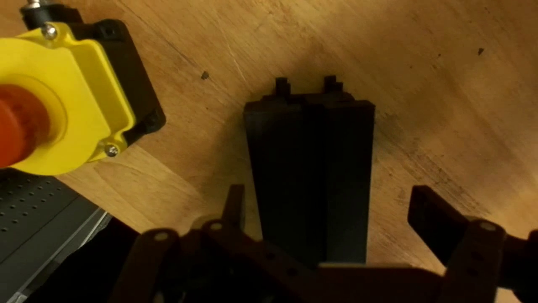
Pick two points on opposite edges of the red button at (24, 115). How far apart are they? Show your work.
Actual size ≈ 3.3 cm
Endpoints: (24, 89), (24, 158)
Size in pixels = 158 − 89 = 69 px
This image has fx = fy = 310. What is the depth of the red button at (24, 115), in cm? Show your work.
Distance from the camera = focal length × actual size ÷ size in pixels = 310 × 3.3 ÷ 69 = 14.8 cm
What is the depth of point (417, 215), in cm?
15.3
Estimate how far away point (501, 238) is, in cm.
10.8
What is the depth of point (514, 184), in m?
0.252
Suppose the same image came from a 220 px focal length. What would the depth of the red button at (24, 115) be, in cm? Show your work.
Distance from the camera = focal length × actual size ÷ size in pixels = 220 × 3.3 ÷ 69 = 10.5 cm
